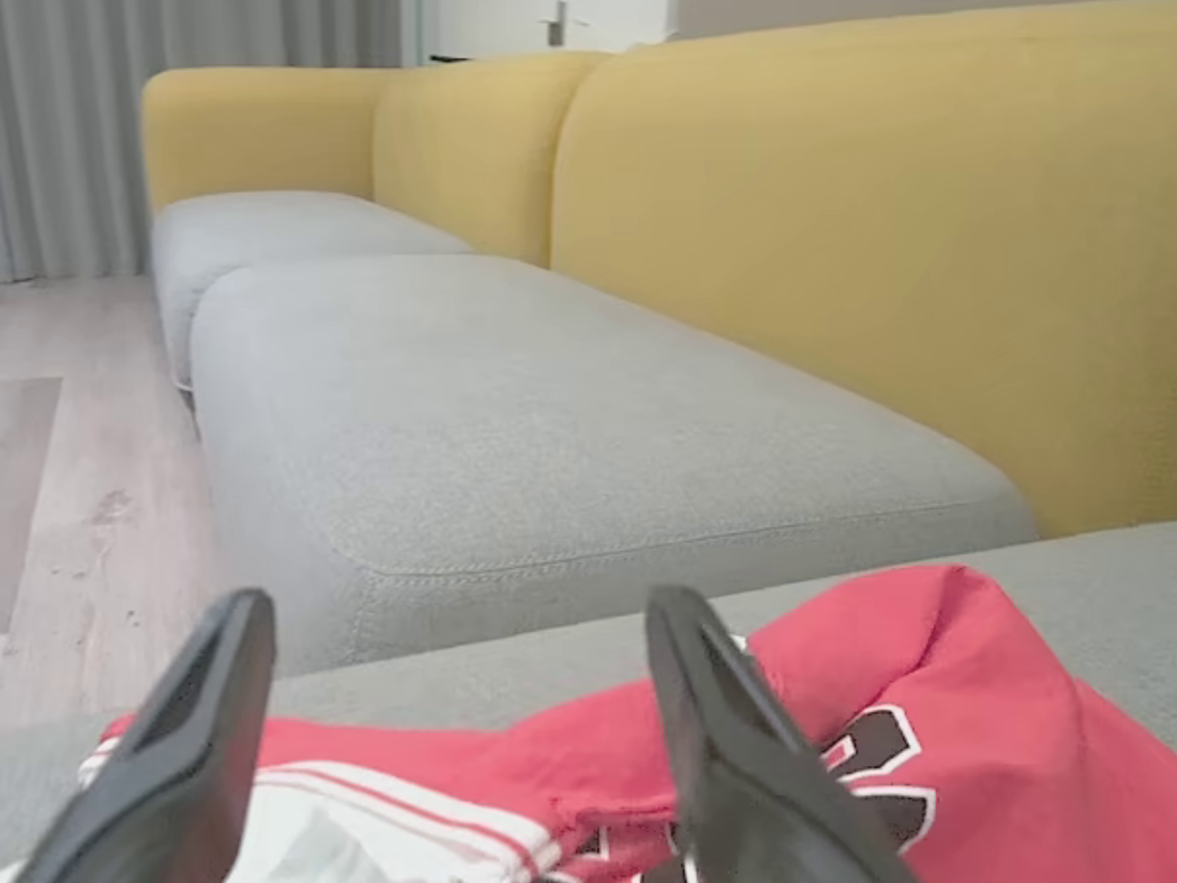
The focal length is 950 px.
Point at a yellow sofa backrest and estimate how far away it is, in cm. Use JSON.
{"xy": [1088, 224], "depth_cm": 69.3}
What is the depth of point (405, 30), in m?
3.255
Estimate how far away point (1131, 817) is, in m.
0.279
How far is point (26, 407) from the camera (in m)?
1.919
